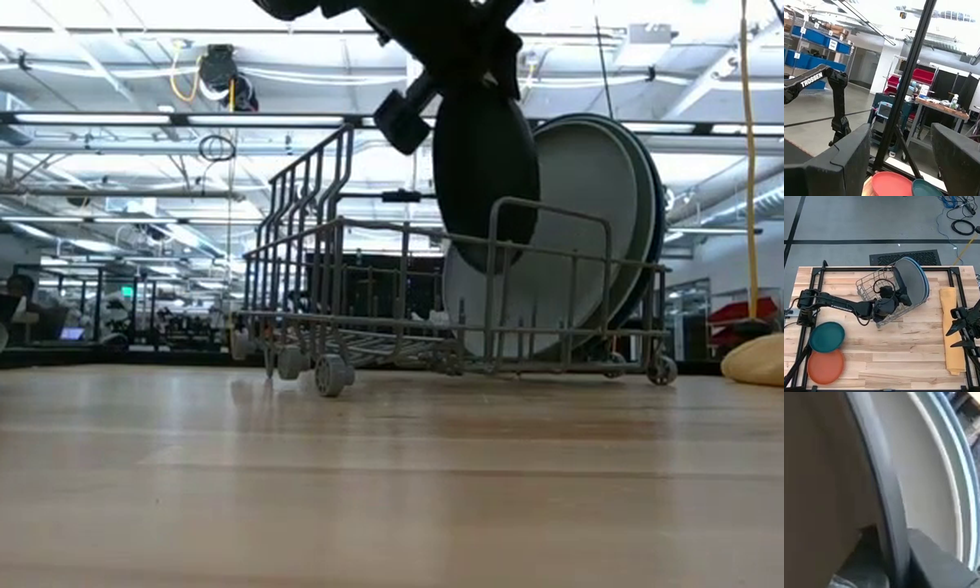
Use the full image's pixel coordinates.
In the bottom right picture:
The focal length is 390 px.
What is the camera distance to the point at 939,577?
0.077 m

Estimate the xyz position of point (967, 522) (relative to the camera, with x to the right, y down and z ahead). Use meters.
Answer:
(0.042, 0.016, 0.199)

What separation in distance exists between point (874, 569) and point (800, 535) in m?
0.068

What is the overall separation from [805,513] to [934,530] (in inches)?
3.32

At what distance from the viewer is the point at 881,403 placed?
0.678ft

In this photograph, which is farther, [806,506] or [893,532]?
[806,506]

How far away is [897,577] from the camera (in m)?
0.083

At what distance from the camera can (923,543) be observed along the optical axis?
0.310 feet

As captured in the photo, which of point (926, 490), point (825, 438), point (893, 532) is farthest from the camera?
point (926, 490)

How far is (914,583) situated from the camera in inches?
3.34

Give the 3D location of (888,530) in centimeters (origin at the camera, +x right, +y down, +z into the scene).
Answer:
(0.1, 0.8, 8.3)

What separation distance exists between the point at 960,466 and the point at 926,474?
1.8 centimetres

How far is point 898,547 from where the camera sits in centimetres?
8.4

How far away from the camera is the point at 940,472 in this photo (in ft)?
0.666

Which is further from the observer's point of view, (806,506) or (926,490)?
(926,490)

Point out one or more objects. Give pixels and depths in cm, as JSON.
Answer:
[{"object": "grey plate", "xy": [933, 466], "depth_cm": 20.4}]

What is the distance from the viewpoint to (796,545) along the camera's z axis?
0.472ft

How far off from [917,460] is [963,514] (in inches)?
1.43
